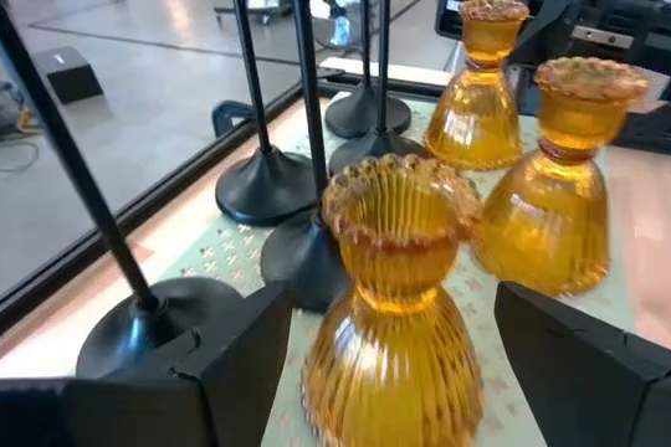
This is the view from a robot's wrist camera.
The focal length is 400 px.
Give the depth of the amber candle holders at (x=392, y=309) relative to the camera.
1: 2 centimeters
2: 5 centimeters
3: 11 centimeters
4: 1 centimeter
=> 3
